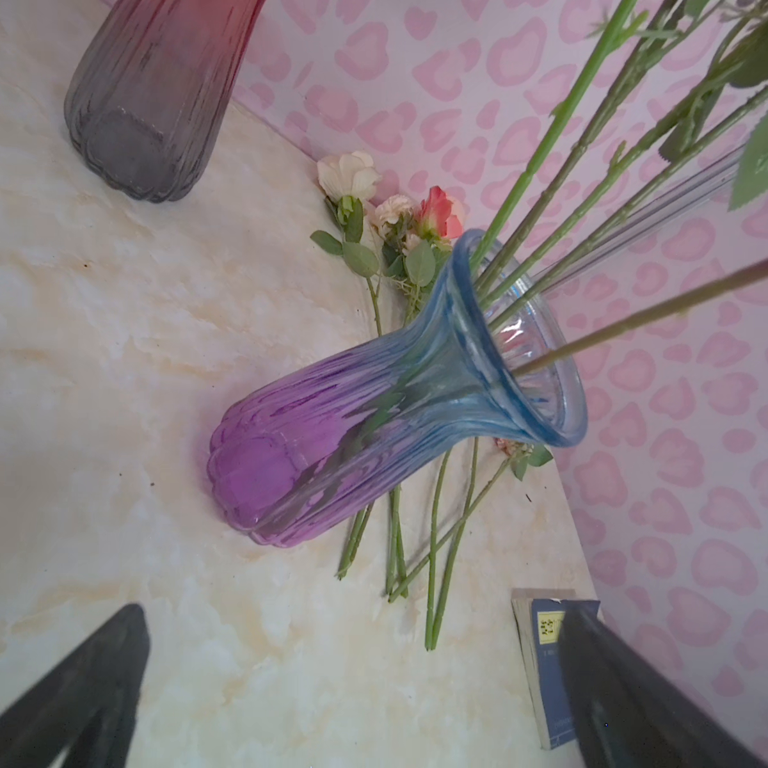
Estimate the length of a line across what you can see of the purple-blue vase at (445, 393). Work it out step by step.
Actual size ≈ 21.9 cm
Edge pixels: (252, 537), (552, 315)
Size in pixels = √((552 - 252)² + (537 - 315)²) = 373 px
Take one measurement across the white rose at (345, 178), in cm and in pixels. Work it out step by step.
Actual size ≈ 7.3 cm
Edge pixels: (319, 183), (377, 172)
Size in pixels = √((377 - 319)² + (183 - 172)²) = 59 px
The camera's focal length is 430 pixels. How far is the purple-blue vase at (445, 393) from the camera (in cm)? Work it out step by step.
Depth = focal length · actual size / size in pixels = 430 · 21.9 / 373 = 25.2 cm
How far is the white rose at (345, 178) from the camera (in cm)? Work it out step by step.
Depth = focal length · actual size / size in pixels = 430 · 7.3 / 59 = 53.2 cm
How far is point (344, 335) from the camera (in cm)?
47.1
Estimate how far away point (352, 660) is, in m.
0.323
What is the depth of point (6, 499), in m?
0.221
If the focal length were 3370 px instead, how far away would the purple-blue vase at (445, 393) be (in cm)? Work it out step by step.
Depth = focal length · actual size / size in pixels = 3370 · 21.9 / 373 = 197.9 cm
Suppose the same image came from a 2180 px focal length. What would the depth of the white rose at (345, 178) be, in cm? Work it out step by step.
Depth = focal length · actual size / size in pixels = 2180 · 7.3 / 59 = 269.7 cm
